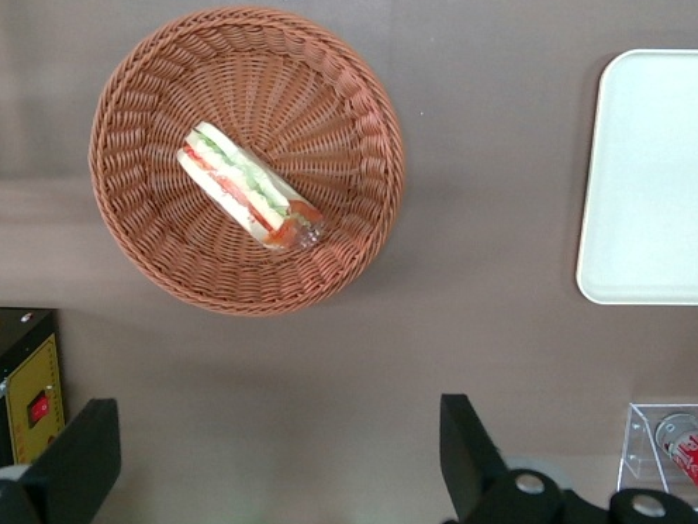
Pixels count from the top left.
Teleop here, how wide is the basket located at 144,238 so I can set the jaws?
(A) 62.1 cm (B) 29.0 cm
(B)
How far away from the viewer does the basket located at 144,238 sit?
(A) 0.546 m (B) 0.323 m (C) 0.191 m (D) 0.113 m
(A)
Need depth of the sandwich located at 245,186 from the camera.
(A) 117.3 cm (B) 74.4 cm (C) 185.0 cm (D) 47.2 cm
(D)
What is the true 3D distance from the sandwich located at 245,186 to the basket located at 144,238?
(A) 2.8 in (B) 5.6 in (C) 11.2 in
(B)
